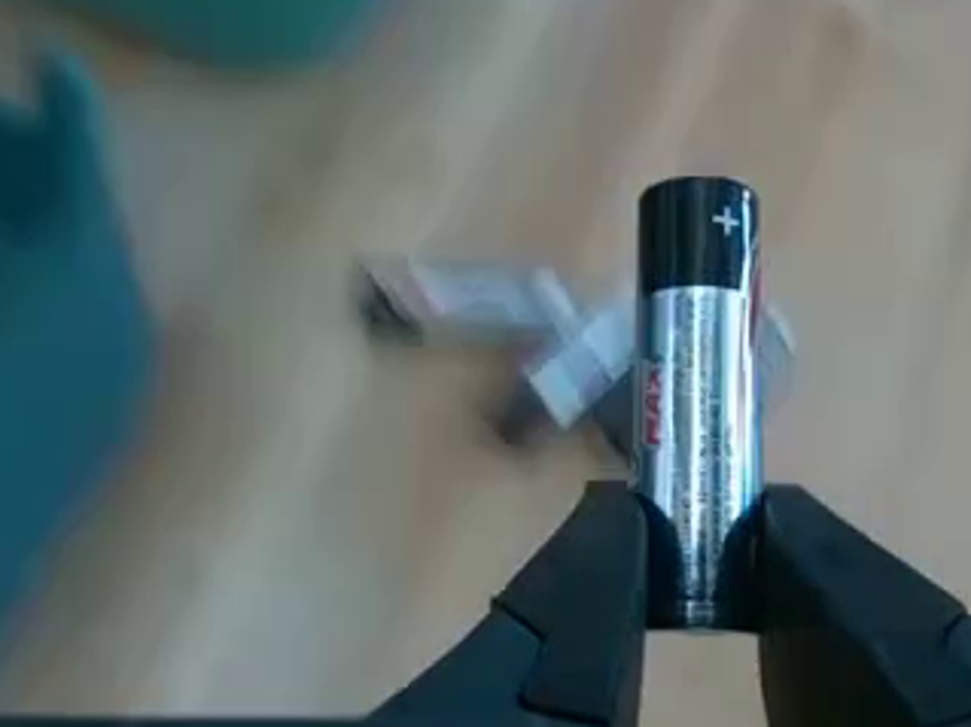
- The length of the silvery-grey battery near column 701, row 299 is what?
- 4.4 cm
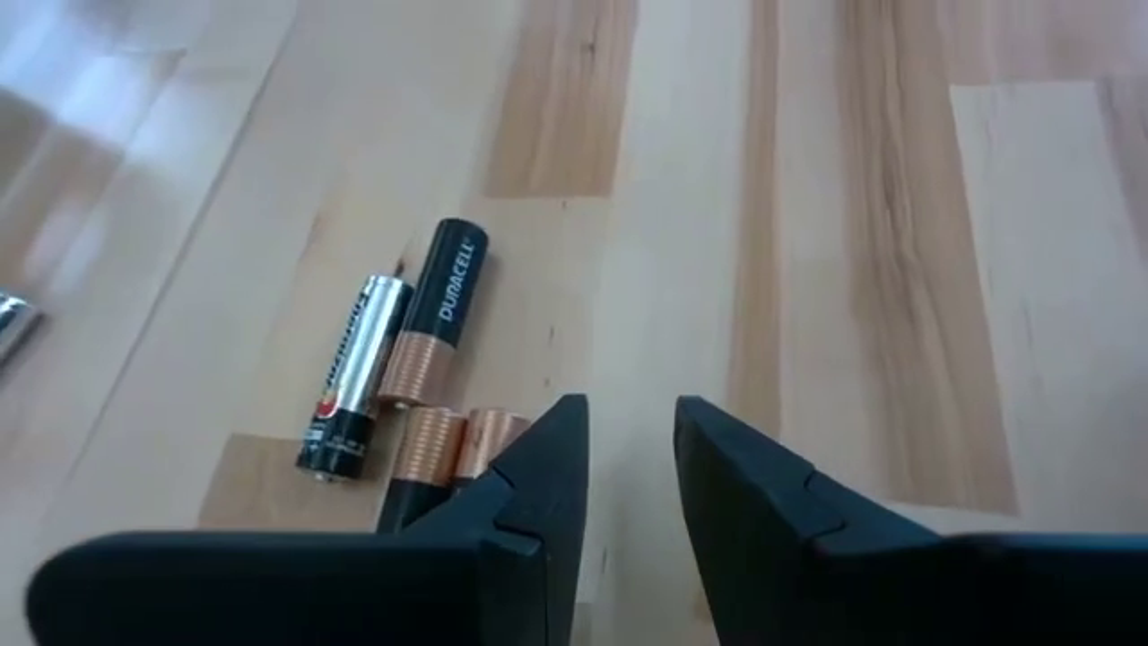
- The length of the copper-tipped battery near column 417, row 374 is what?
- 4.7 cm
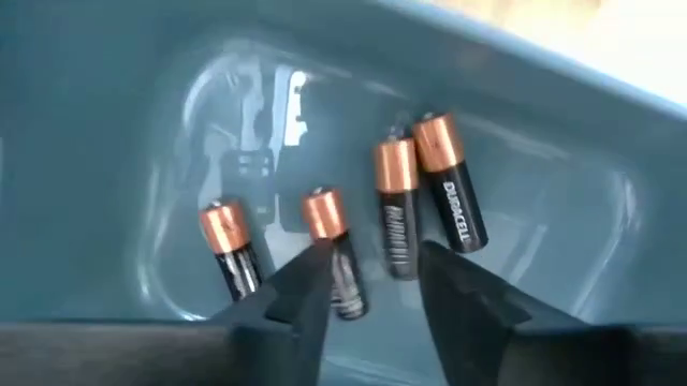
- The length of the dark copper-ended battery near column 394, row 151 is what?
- 4.8 cm
